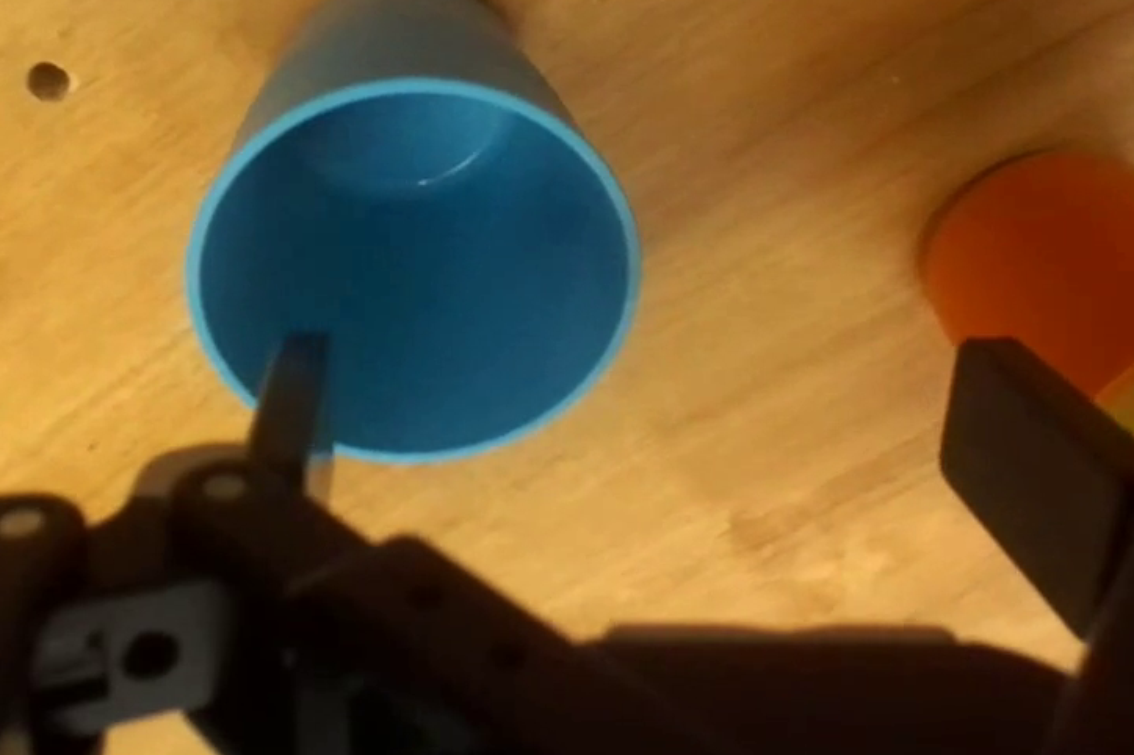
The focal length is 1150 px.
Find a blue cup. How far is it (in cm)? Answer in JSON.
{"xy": [418, 231], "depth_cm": 26.7}
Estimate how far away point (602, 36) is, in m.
0.26
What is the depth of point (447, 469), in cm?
33.0
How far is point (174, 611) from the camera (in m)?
0.11
